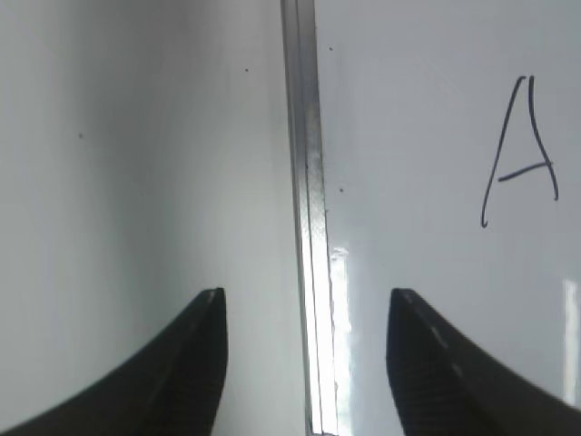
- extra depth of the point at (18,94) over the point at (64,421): 19 cm.
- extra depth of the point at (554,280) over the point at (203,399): 19 cm.
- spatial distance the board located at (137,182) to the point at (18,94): 8 cm.
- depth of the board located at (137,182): 27 cm.
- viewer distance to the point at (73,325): 27 cm.
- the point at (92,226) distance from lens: 27 cm.
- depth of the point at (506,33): 27 cm.
